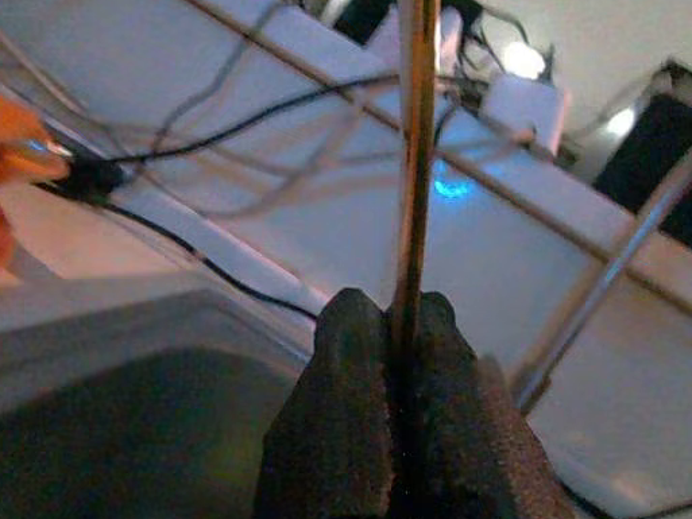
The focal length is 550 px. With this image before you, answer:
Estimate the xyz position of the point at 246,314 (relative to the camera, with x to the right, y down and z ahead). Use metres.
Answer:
(-0.080, 0.044, 0.430)

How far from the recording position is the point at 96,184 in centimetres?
46.7

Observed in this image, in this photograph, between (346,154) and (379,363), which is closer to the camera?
(379,363)

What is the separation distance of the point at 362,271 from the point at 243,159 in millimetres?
145

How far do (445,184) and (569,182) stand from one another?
100 mm

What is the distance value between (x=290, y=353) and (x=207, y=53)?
27.5cm

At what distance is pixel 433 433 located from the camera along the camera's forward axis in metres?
0.064

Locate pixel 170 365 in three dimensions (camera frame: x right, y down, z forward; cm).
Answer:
(-10.5, 6.4, 32.3)

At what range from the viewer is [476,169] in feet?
1.484

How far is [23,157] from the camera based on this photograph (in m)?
0.233

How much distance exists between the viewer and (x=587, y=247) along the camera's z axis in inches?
17.69

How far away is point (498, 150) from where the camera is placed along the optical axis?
44.4 cm

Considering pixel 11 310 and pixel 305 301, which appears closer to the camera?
pixel 11 310

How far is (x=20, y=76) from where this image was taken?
20.09 inches

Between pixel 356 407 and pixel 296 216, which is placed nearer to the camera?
pixel 356 407

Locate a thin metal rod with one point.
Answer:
(417, 130)

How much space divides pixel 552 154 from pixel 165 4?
1.185ft

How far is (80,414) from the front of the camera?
24.9 centimetres
